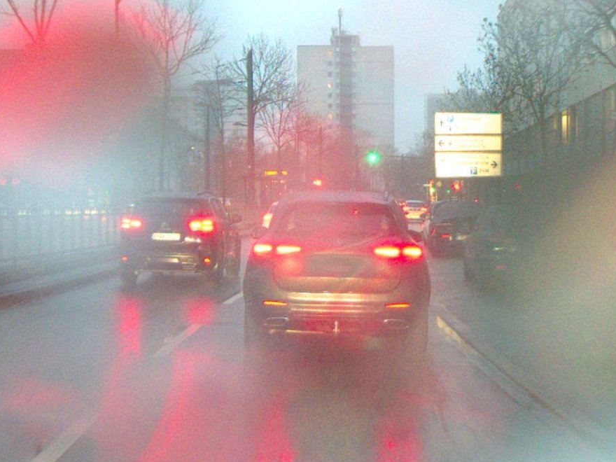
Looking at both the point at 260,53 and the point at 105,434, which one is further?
the point at 260,53

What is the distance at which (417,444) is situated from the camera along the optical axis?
1031cm

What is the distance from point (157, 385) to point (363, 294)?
2.09m

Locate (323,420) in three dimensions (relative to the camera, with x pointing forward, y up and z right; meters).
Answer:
(10.29, -1.63, 0.14)

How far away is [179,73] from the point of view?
34616 millimetres

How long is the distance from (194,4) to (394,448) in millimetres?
24614

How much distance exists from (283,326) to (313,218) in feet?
3.25

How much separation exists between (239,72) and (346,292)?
49.3 metres

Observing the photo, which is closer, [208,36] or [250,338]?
[250,338]

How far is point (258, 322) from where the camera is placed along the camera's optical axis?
1045 cm

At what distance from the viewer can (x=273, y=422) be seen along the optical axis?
33.6 ft

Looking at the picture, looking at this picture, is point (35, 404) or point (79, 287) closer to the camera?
point (35, 404)

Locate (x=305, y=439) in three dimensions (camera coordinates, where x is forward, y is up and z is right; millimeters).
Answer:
(10250, -1781, -21)

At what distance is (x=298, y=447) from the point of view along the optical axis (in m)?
10.3

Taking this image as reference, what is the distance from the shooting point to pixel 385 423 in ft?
34.0

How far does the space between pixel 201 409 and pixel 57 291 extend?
8.85 m

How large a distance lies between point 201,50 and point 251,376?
24422 mm

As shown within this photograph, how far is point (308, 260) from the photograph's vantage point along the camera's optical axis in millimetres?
10484

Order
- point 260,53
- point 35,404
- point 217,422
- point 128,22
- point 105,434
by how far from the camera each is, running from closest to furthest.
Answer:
point 105,434 < point 35,404 < point 217,422 < point 128,22 < point 260,53

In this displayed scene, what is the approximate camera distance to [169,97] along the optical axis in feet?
115

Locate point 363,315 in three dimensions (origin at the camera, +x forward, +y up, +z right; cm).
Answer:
(1047, -74, 52)

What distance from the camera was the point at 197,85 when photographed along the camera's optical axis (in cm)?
4824

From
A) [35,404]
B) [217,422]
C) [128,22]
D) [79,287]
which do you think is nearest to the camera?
[35,404]
